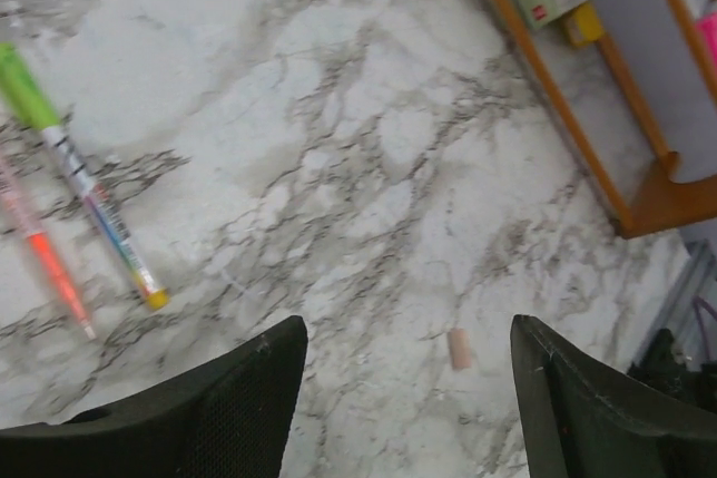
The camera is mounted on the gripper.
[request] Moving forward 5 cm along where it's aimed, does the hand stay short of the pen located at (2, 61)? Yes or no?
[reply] Yes.
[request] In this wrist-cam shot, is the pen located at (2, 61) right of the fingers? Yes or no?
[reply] No.
